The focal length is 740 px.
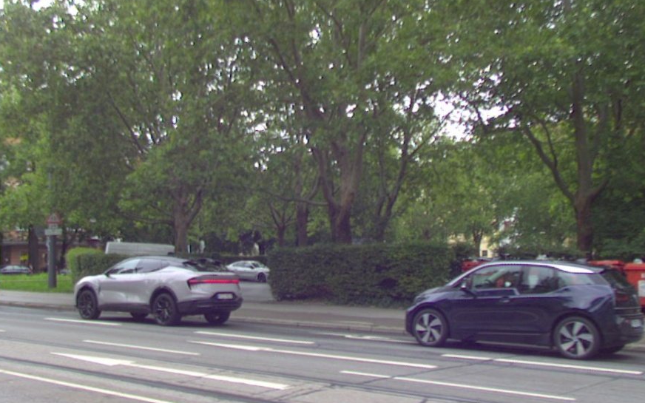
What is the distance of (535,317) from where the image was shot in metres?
12.3

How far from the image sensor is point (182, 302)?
54.6 ft

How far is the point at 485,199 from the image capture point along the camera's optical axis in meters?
75.5

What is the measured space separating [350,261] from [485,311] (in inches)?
390

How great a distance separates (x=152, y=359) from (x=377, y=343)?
4872 mm

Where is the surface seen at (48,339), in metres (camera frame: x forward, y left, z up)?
(13.03, 5.03, -2.46)

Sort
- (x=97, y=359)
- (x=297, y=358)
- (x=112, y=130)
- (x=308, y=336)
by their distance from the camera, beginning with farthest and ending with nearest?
(x=112, y=130) → (x=308, y=336) → (x=297, y=358) → (x=97, y=359)

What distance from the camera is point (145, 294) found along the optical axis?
17.4m

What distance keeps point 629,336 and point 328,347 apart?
4778 millimetres

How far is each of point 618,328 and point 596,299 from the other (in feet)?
1.72

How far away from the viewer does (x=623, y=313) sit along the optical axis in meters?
11.6

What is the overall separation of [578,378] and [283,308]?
13.6 meters

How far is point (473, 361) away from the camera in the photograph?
11241mm

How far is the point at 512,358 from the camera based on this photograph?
37.8ft

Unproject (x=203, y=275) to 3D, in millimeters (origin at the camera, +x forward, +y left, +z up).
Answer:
(16557, 2717, -1638)

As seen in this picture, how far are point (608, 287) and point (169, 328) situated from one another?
9244mm

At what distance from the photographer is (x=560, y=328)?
477 inches

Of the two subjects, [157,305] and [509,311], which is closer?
[509,311]

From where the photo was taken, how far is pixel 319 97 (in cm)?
2171

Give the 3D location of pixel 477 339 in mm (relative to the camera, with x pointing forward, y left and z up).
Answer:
(12998, -2666, -2344)

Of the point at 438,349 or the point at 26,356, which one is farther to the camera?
the point at 438,349

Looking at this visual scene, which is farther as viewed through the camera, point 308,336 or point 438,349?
point 308,336

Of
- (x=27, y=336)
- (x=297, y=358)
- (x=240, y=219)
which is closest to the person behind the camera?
(x=297, y=358)
